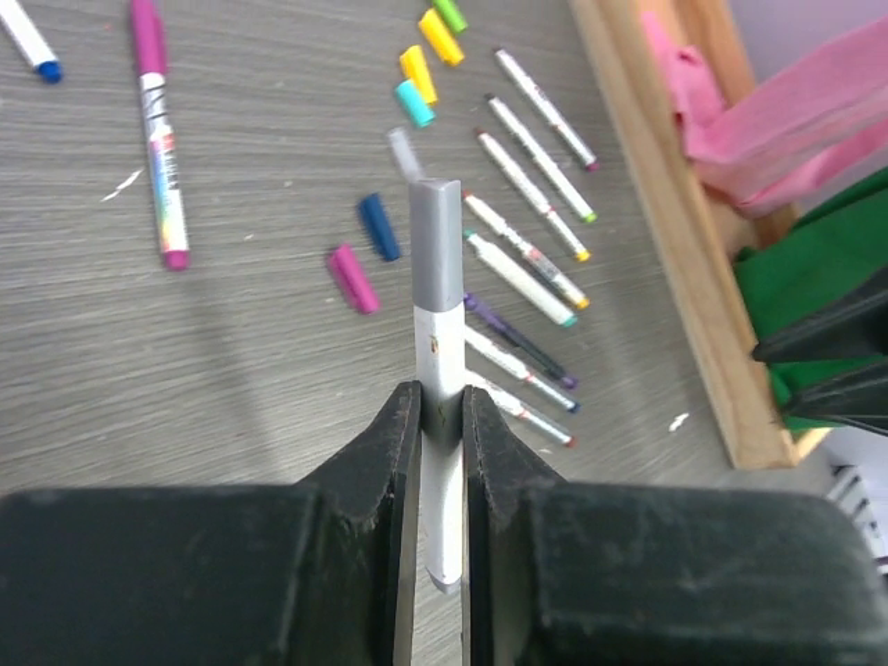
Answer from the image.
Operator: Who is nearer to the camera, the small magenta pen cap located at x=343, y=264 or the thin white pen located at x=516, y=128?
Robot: the small magenta pen cap
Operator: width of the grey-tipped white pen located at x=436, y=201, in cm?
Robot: 1.1 cm
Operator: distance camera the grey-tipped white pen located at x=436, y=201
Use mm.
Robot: 120 mm
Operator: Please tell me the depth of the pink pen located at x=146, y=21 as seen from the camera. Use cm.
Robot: 27.0 cm
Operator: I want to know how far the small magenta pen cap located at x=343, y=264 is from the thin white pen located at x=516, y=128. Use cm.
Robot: 20.6 cm
